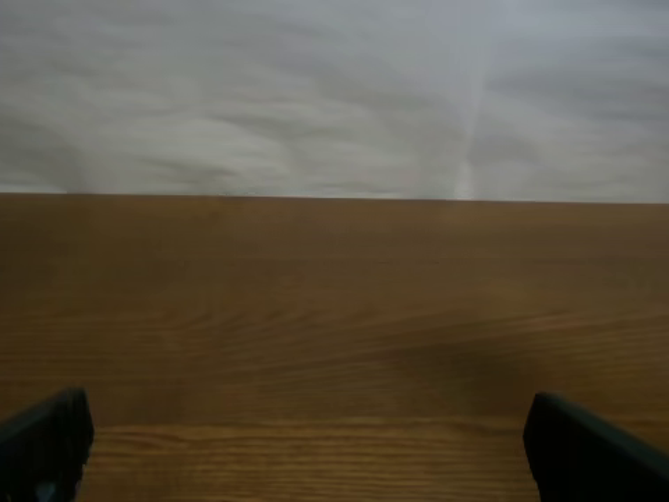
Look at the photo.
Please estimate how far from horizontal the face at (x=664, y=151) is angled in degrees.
89°
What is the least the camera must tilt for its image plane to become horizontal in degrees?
61°
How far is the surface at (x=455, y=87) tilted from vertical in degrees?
1°
